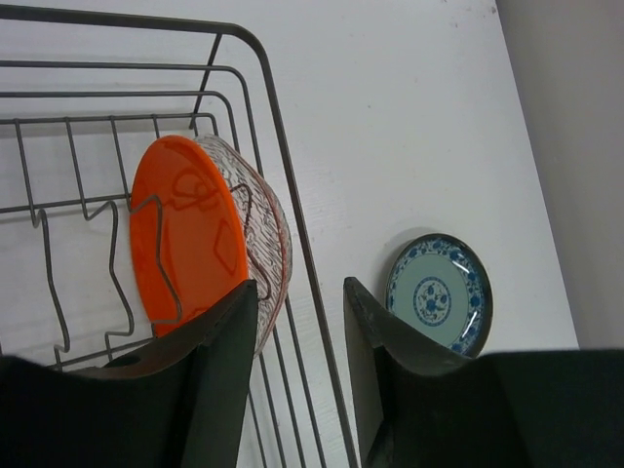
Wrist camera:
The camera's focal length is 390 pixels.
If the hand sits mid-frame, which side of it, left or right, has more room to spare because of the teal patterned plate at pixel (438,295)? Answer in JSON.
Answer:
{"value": "left"}
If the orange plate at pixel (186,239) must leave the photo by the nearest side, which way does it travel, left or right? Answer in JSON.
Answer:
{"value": "left"}
